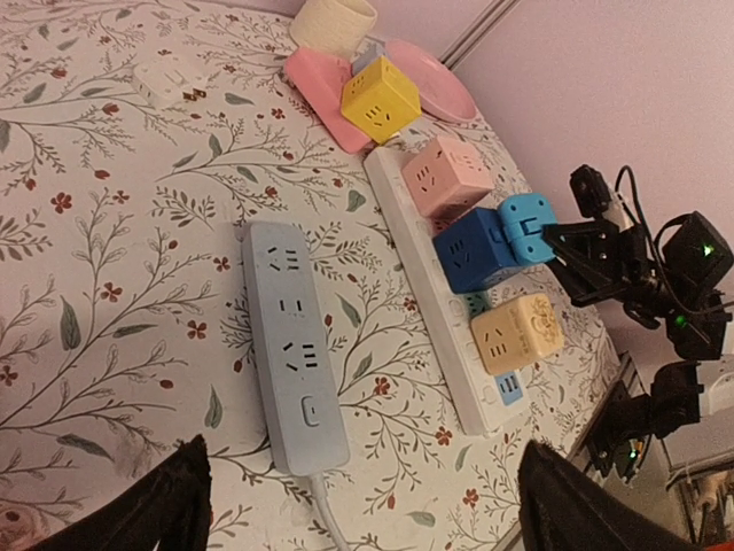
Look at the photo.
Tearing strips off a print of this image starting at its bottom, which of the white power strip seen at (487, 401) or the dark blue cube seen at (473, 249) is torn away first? the white power strip
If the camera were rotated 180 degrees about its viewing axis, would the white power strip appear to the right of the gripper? no
